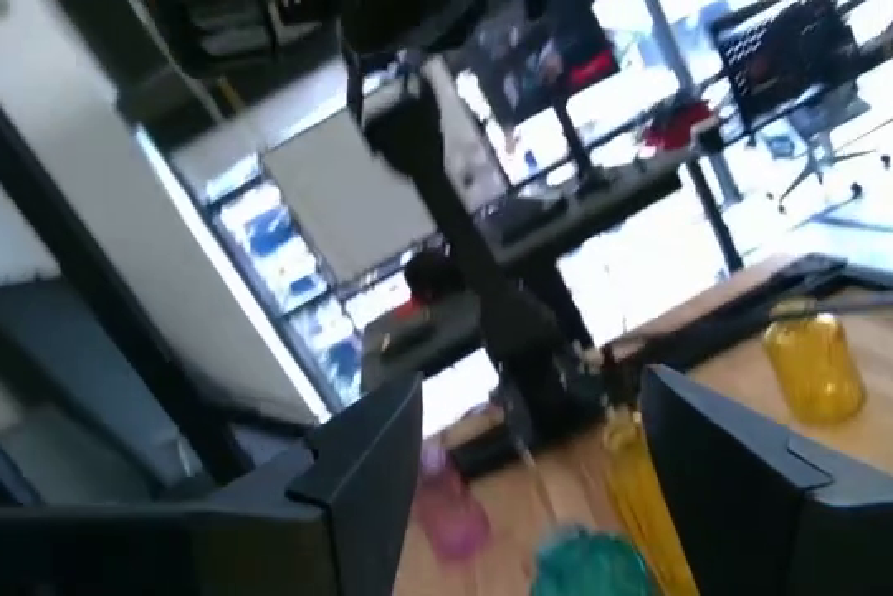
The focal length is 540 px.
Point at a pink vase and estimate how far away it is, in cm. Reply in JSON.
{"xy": [448, 512], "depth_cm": 51.8}
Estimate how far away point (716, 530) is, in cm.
7.7
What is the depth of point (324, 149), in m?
3.012
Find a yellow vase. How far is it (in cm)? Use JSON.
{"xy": [806, 341], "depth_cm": 43.5}
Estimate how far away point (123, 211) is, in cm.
299.3
